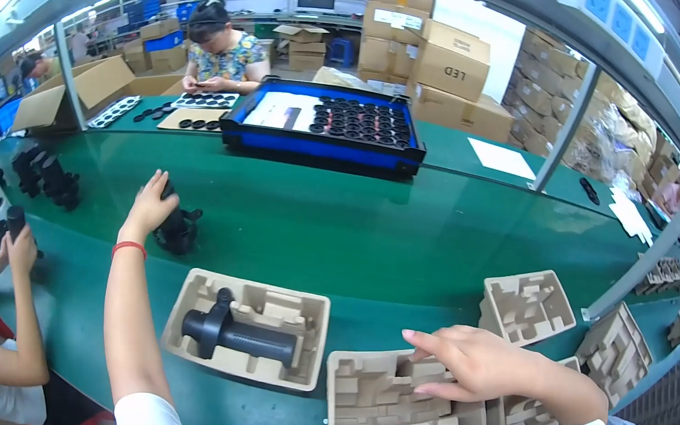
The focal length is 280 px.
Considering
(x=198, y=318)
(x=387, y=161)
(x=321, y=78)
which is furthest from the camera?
(x=321, y=78)

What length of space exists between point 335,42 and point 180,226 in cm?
399.7

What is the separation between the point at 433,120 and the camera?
1333 mm

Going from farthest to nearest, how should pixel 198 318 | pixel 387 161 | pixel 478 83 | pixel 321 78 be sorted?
pixel 321 78 → pixel 478 83 → pixel 387 161 → pixel 198 318

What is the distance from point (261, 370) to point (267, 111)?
2.885 feet

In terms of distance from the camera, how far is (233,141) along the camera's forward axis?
0.760 meters

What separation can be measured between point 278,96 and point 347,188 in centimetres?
55.5

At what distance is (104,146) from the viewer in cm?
89.3

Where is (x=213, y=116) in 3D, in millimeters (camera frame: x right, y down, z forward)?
(-457, -354, 908)

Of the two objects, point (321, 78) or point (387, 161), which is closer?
point (387, 161)

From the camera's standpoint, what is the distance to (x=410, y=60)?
1491 millimetres

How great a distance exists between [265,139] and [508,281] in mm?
697

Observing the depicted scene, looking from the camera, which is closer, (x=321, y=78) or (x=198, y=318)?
(x=198, y=318)

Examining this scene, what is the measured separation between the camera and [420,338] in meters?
0.243

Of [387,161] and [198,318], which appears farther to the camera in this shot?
[387,161]

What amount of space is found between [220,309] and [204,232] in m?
0.266

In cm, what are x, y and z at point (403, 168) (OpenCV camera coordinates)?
(18.8, -12.9, 80.6)

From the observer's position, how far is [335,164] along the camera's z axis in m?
0.784

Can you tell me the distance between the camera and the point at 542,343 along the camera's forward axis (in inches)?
14.53

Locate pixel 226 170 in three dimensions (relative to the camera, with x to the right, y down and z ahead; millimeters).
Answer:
(-307, -115, 717)

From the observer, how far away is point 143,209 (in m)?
0.349

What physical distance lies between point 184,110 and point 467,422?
4.069 feet

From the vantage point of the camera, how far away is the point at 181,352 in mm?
300
